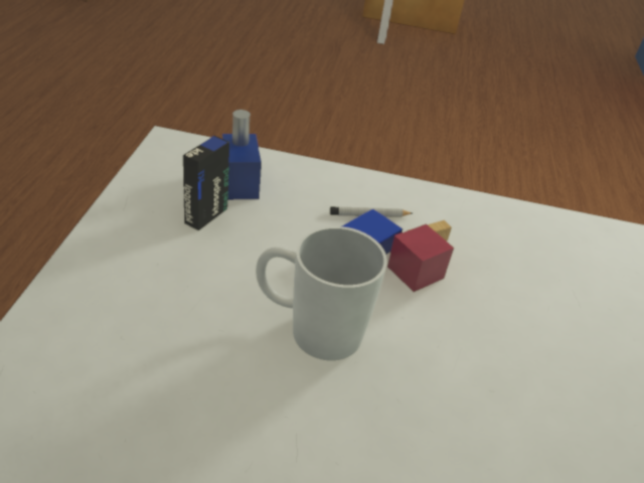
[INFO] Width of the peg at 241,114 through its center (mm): 20
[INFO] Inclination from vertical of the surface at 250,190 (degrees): 0
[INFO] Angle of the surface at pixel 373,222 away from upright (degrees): 90
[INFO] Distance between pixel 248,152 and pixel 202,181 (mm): 94
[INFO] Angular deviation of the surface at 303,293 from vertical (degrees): 2
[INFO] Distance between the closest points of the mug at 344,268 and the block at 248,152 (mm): 181
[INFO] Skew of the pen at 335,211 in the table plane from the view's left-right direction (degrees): 6
